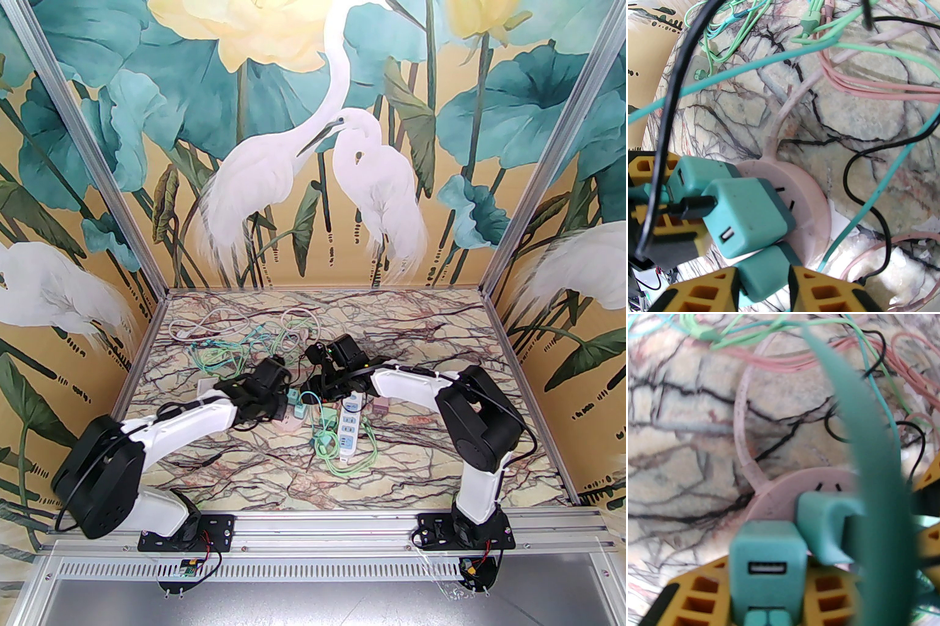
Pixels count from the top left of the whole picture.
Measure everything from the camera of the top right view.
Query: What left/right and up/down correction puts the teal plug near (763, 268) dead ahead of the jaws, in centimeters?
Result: Left 0.4 cm; down 0.7 cm
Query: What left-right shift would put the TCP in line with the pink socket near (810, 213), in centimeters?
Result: Right 2.4 cm
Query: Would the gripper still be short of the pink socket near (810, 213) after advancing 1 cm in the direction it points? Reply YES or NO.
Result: YES
